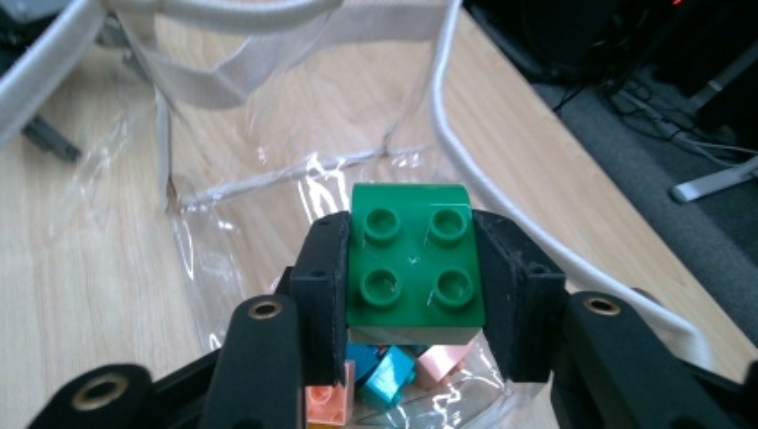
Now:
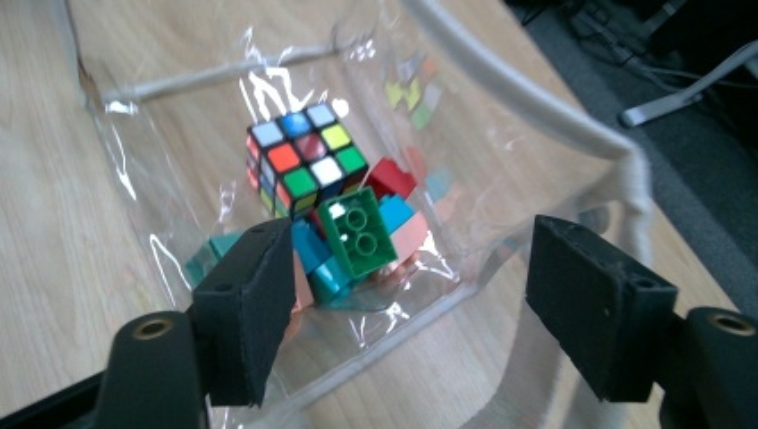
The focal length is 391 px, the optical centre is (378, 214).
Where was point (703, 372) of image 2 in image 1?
on the gripper
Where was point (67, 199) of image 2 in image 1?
[141, 295]
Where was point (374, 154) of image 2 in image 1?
hidden
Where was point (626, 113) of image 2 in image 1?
[677, 188]
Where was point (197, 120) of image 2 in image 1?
[259, 220]
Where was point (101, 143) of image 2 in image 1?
[174, 243]
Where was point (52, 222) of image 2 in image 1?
[127, 317]
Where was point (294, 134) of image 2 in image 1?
hidden
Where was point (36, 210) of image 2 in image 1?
[115, 305]
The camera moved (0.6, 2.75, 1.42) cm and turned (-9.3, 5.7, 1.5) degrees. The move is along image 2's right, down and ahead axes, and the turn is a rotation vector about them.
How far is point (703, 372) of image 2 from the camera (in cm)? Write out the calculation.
Same point in image 1: it moves with the camera, so can't triangulate
Estimated depth ≈ 5.5 cm
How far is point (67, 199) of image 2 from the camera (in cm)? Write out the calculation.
Same point in image 1: (141, 295)
Lens distortion: small
Without the rotation = (141, 295) rotated by (9.3, -5.7, -1.5) degrees = (92, 241)
Shift in y = 241 − 199 = 42 px
Pixels from centre = 241 − 214 = 27 px
Depth = (focal length × move down − pixels from centre × move ahead) / shift = (391 × 2.75 − 27 × 1.42) / 42 = (1075.25 − 38.34) / 42 = 1036.91 / 42 = 24.7 cm
